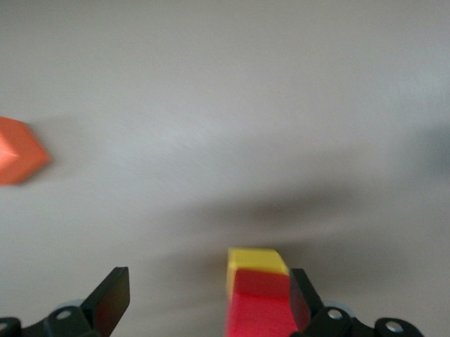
- The orange cube at (19, 150): lateral and vertical shift needed to align the TCP (cm)? Digits only. Positive means right and down.
= [-17.8, -7.4]
- Okay so which is closer to the fingers, the yellow cube at (256, 259) or the red block?
= red block
- Tell me the along-axis distance from the gripper's tips to the orange cube at (19, 150). Use cm. Digits only.
= 8.6
